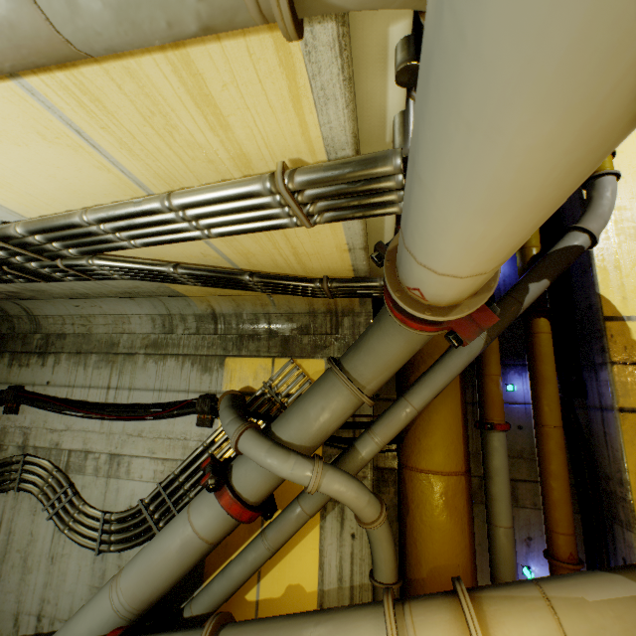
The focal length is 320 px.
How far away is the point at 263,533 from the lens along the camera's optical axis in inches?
127

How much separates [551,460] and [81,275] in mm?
4912

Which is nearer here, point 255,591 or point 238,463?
point 238,463

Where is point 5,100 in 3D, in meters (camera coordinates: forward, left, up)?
(1.25, 1.22, 0.85)

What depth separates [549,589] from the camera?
2.17 m

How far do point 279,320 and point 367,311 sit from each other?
110 centimetres

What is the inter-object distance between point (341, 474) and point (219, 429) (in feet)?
5.61

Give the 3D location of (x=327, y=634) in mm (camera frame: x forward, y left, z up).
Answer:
(2287, -68, -2276)

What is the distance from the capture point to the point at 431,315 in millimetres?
1809

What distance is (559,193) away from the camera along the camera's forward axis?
0.79 metres

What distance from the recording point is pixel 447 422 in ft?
10.6

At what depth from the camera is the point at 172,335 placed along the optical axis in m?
4.32

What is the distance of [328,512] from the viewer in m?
3.48

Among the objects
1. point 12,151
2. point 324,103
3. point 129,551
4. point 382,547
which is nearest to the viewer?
point 324,103

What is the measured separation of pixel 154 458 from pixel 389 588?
3040mm

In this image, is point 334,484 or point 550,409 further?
point 550,409

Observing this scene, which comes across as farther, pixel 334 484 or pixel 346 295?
pixel 346 295

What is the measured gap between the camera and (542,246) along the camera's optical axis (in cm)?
410

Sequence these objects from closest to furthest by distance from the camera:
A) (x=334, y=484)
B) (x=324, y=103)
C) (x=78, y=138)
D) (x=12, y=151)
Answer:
1. (x=324, y=103)
2. (x=78, y=138)
3. (x=12, y=151)
4. (x=334, y=484)

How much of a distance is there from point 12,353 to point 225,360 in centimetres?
345

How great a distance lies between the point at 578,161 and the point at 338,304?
10.2 feet

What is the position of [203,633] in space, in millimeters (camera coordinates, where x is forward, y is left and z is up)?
(2463, 889, -2444)

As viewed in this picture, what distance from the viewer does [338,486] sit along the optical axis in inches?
110
